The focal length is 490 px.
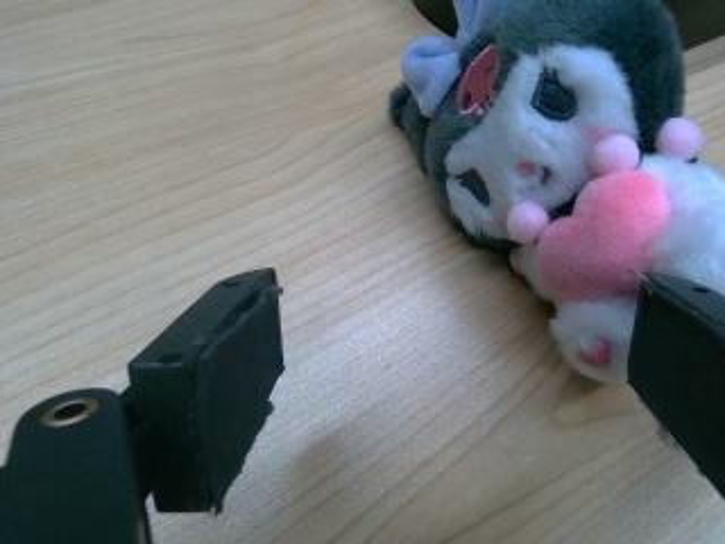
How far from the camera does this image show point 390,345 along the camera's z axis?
5.24 inches

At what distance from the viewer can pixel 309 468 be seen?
11.6cm

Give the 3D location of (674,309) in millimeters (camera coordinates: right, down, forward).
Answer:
(51, 6, 76)

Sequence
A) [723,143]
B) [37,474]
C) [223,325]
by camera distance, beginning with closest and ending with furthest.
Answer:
[37,474]
[223,325]
[723,143]

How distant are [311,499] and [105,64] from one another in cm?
19.3

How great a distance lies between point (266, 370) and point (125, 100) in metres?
0.15

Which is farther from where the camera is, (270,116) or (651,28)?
(270,116)

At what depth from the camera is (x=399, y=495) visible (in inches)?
4.40

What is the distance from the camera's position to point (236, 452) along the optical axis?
0.266 ft

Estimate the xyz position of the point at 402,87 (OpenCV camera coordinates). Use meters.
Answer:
(0.015, -0.067, 0.178)

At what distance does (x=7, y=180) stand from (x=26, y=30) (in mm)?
96

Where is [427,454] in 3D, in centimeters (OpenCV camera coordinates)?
(1.6, 4.4, 11.6)

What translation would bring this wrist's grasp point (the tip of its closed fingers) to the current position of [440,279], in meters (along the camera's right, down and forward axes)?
(0.003, -0.005, 0.032)

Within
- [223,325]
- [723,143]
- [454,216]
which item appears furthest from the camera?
[723,143]

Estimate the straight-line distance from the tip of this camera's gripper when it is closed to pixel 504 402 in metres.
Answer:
0.03

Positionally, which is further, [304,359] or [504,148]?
[304,359]

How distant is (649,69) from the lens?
0.09 metres

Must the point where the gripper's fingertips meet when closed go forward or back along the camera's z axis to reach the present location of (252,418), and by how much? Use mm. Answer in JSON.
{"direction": "back", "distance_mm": 25}

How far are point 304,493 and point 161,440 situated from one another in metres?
0.05

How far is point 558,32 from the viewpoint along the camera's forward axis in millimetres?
98

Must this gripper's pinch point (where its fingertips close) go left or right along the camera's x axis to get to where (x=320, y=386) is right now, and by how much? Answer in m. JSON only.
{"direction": "left", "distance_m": 0.031}

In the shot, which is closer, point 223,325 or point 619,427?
point 223,325

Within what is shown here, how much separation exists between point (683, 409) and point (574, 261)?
0.109 feet

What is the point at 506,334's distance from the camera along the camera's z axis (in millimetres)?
133

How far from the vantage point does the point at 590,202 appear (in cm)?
9.3

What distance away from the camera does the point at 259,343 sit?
8.9 cm
